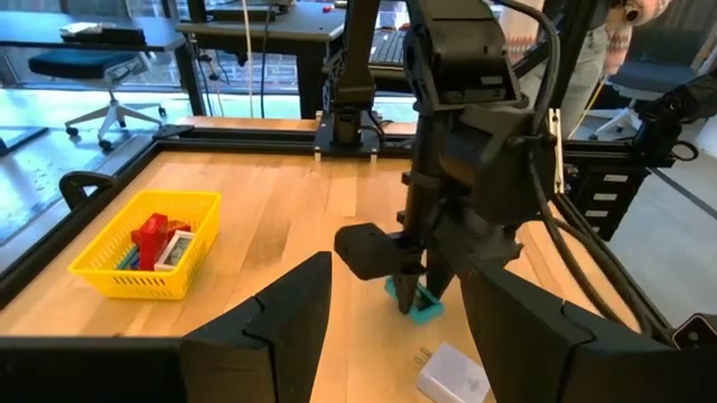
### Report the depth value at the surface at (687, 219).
210.4 cm

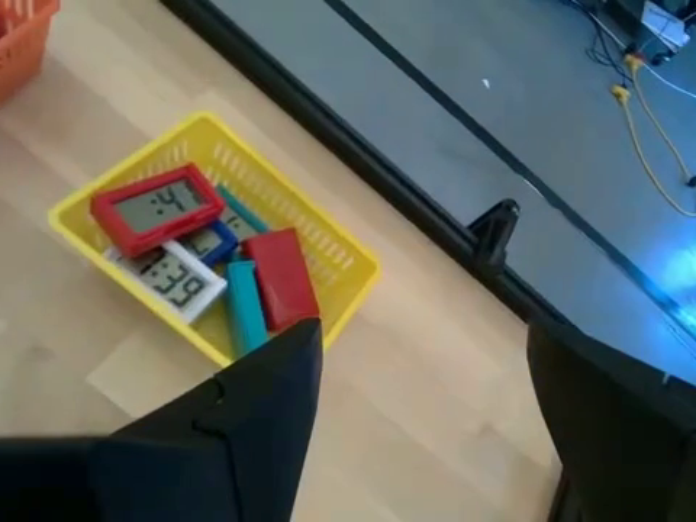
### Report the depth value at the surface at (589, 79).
229.5 cm

